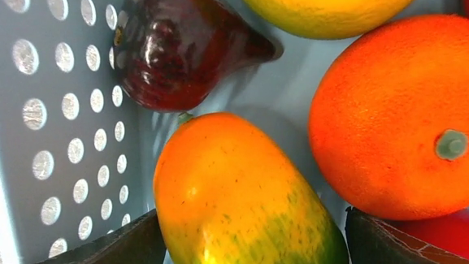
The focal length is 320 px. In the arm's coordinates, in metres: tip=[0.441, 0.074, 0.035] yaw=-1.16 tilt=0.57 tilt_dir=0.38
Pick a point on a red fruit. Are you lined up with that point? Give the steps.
Red fruit: pixel (466, 233)
Going straight down, the gripper lands at: (256, 211)
Error right in the image ≈ 0.080 m
Error up in the image ≈ 0.004 m
Image right, in the arm's axes = (cos(yaw), sin(yaw)) = (cos(-1.16), sin(-1.16)) = (0.399, -0.917)
Image up, in the arm's axes = (-sin(yaw), cos(yaw)) = (0.917, 0.399)
Move = error right × image right + error up × image up = 0.080 × (0.399, -0.917) + 0.004 × (0.917, 0.399) = (0.036, -0.072) m
Target = tip + move = (0.441, 0.074) + (0.036, -0.072) = (0.477, 0.002) m
Distance to move = √(0.036² + (-0.072)²) = 0.080 m
Lined up (within 0.02 m)? 0.080 ≥ 0.02, so no
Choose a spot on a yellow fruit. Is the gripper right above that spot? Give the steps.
Yellow fruit: pixel (310, 8)
Going straight down, the gripper lands at: (256, 211)
Error right in the image ≈ 0.017 m
Error up in the image ≈ 0.081 m
Image right, in the arm's axes = (cos(yaw), sin(yaw)) = (cos(-1.16), sin(-1.16)) = (0.399, -0.917)
Image up, in the arm's axes = (-sin(yaw), cos(yaw)) = (0.917, 0.399)
Move = error right × image right + error up × image up = 0.017 × (0.399, -0.917) + 0.081 × (0.917, 0.399) = (0.081, 0.017) m
Target = tip + move = (0.441, 0.074) + (0.081, 0.017) = (0.522, 0.091) m
Distance to move = √(0.081² + 0.017²) = 0.083 m
Lined up (within 0.02 m)? 0.083 ≥ 0.02, so no
